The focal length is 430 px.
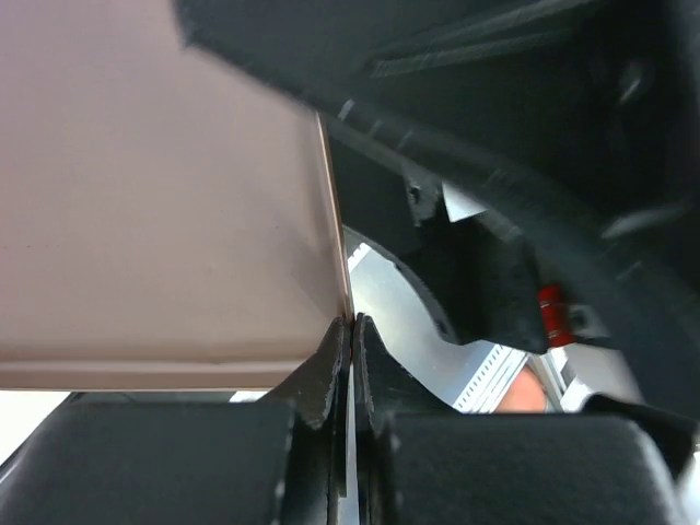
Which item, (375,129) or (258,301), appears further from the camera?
(258,301)

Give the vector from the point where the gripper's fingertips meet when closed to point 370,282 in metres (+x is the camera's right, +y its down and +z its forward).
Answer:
(0.018, 0.003, 0.348)

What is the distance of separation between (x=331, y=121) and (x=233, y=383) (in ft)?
0.420

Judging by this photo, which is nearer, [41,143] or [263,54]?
[263,54]

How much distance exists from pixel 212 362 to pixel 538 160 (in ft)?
0.463

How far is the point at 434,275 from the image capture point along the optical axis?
6.59 inches

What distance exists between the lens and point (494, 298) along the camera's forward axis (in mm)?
156

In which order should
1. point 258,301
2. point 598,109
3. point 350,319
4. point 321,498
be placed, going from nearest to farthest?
point 321,498, point 598,109, point 350,319, point 258,301

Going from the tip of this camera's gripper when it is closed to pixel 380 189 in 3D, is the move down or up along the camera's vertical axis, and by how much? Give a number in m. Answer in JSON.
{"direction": "up", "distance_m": 0.047}

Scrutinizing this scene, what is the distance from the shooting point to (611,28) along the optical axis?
0.241ft

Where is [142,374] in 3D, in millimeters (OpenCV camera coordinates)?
(-88, 45, 175)

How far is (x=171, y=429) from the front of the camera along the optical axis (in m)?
0.033

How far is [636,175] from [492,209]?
0.028 meters

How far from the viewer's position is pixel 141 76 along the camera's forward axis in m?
0.152

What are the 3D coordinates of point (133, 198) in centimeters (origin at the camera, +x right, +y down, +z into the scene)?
(-8.5, -2.5, 16.3)

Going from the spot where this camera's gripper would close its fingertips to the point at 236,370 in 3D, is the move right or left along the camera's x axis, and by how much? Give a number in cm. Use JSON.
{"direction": "left", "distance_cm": 4.6}

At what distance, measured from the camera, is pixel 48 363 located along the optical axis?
0.185 meters

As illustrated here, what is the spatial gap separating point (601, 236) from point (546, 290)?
0.201 feet

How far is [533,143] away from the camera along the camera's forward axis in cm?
7.9

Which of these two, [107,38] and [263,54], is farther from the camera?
[107,38]

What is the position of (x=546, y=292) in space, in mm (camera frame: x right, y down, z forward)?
(58, 9, 131)

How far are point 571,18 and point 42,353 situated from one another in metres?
0.223

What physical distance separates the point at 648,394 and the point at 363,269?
41.2 centimetres

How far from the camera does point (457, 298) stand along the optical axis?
0.169 meters

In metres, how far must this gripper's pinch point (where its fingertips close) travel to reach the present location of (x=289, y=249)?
0.033

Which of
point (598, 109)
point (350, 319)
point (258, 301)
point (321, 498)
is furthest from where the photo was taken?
point (258, 301)

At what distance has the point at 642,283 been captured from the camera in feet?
0.241
